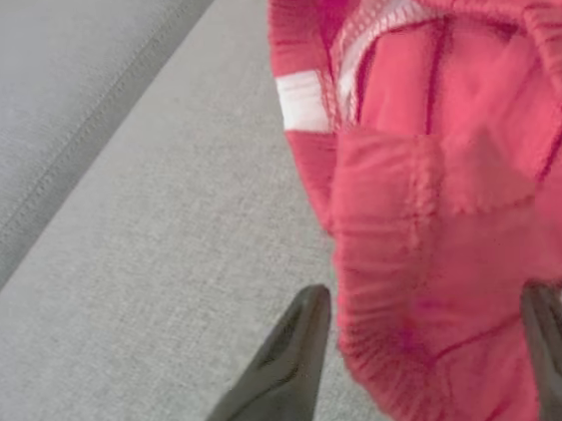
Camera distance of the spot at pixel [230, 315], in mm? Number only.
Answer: 171
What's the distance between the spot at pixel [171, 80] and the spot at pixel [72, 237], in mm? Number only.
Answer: 111
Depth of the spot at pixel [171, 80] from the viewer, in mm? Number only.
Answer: 333
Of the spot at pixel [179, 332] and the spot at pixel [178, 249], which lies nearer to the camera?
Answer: spot at pixel [179, 332]
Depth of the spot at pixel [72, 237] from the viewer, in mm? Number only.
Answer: 290
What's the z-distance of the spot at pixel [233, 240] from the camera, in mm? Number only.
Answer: 192
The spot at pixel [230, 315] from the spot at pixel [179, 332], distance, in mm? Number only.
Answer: 23
